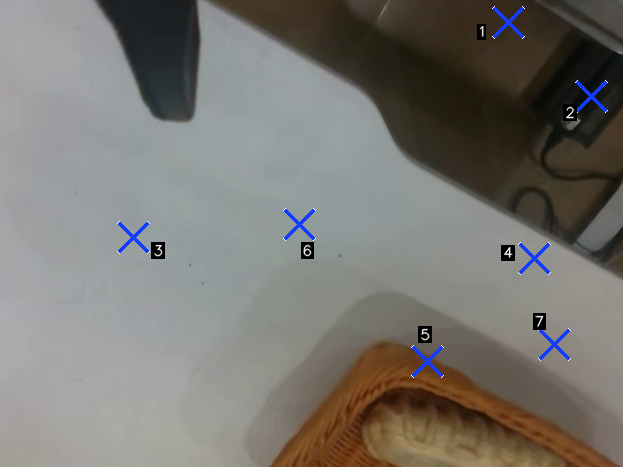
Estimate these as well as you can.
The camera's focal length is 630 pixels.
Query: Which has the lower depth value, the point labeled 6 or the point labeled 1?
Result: The point labeled 6, by the look of it.
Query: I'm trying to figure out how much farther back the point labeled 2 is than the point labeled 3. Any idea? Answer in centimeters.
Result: 61.5 centimeters behind.
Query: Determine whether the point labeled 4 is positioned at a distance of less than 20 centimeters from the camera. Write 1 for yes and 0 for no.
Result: 0
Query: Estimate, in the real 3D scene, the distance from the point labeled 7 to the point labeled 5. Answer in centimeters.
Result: They're about 11.7 centimeters apart.
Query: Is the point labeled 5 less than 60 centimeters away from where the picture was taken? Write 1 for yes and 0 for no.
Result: 1
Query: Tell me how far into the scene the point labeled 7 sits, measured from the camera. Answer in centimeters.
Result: Depth: 46.4 centimeters.
